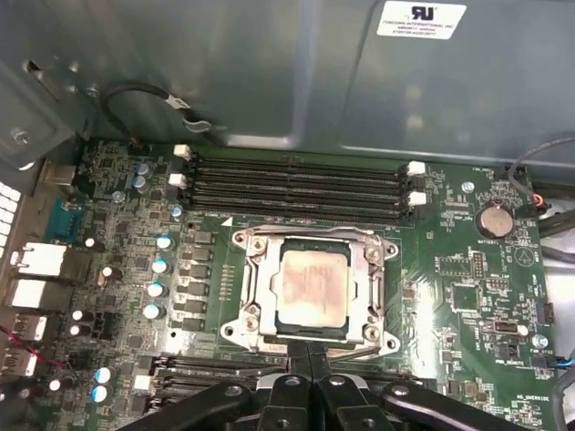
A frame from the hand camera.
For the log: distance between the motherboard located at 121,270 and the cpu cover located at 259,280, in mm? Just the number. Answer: 85
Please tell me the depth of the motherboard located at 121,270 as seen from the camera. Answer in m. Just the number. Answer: 0.22
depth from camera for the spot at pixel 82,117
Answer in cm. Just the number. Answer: 20
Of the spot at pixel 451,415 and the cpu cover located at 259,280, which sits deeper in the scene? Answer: cpu cover located at 259,280
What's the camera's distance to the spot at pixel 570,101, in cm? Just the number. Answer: 18
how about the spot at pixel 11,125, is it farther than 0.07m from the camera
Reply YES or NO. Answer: YES
